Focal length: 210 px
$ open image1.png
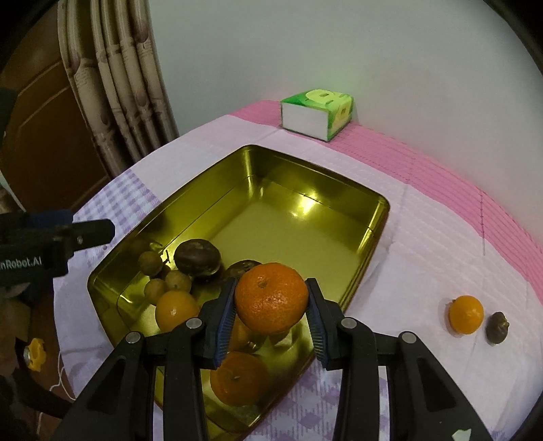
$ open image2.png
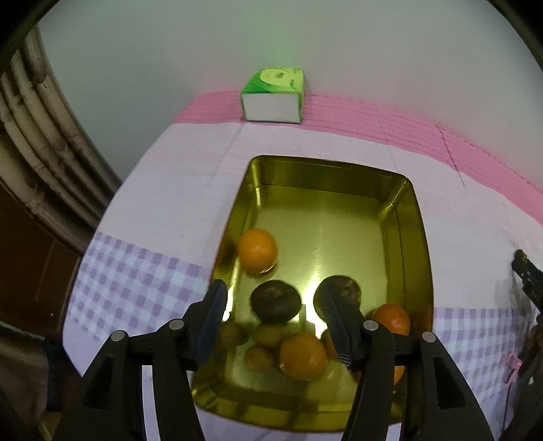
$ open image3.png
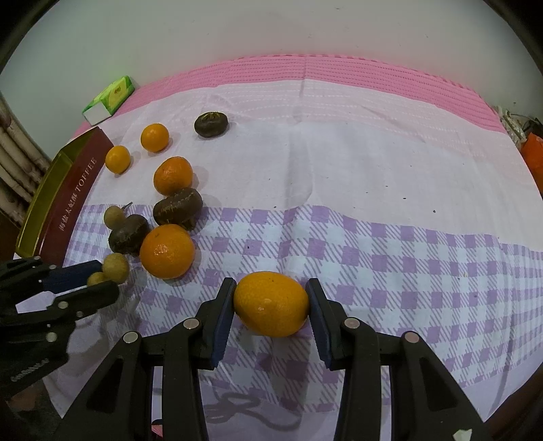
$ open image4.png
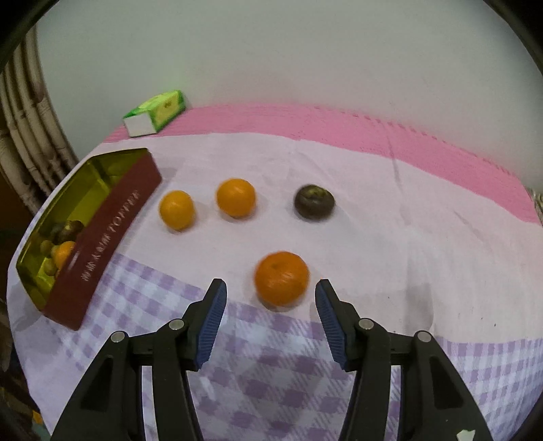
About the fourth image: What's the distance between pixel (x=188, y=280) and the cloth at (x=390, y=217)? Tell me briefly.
Around 20.1 cm.
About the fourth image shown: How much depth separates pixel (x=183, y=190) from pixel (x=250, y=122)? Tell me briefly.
By about 10.2 cm.
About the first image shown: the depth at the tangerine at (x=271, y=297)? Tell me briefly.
About 9.5 cm.
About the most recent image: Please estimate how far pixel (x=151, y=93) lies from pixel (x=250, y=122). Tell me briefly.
I'd say 34.7 cm.
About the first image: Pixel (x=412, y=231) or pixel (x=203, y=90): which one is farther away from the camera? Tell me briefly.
Pixel (x=203, y=90) is further.
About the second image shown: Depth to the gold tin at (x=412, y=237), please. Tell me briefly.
I'd say 17.1 cm.
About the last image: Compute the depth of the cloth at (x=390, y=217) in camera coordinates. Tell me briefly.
That's 18.9 cm.
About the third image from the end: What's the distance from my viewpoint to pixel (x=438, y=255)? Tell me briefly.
It's roughly 18.8 cm from the lens.
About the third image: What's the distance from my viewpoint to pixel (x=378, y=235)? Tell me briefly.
It's 14.2 cm away.
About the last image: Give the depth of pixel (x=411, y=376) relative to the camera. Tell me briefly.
It's roughly 4.8 cm from the lens.
